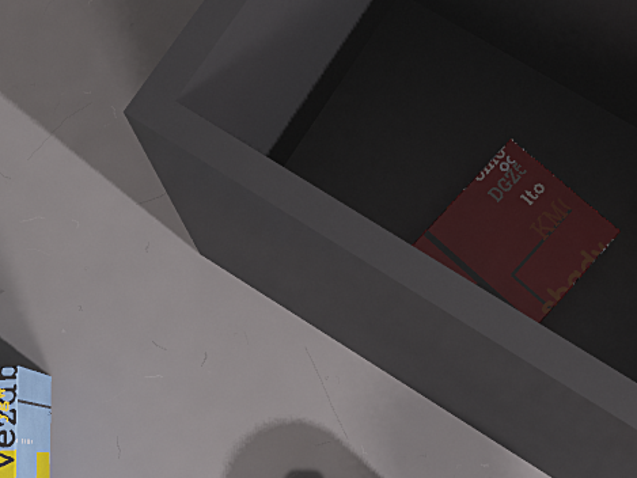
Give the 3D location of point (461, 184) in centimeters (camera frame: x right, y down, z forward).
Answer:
(7.8, -3.0, 52.8)

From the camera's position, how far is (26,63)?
54.6cm

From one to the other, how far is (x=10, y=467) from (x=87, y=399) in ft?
0.234

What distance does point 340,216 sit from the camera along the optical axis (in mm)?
300

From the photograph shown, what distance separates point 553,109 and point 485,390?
0.216m

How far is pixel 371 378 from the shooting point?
0.508m

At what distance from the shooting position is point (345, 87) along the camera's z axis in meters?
0.540

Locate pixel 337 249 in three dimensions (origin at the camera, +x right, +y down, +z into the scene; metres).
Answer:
(0.006, 0.003, 0.304)

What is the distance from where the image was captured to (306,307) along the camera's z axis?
46.5 centimetres

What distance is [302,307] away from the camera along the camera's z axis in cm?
47.4

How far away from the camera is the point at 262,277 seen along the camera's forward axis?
18.13 inches

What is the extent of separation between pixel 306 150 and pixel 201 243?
0.293 feet

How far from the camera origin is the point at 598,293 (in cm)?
51.6

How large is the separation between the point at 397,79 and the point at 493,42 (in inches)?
2.29

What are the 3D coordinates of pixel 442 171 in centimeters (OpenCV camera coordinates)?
(6.7, -3.7, 53.0)

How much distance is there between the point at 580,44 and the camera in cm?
49.2
